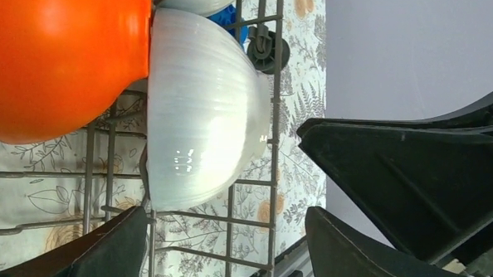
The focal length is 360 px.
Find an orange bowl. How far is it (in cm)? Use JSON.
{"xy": [43, 23], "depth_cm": 11.3}
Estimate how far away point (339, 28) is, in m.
0.648
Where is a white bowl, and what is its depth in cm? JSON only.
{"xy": [207, 87], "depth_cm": 16.9}
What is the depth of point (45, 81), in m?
0.120
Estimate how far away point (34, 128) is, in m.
0.131
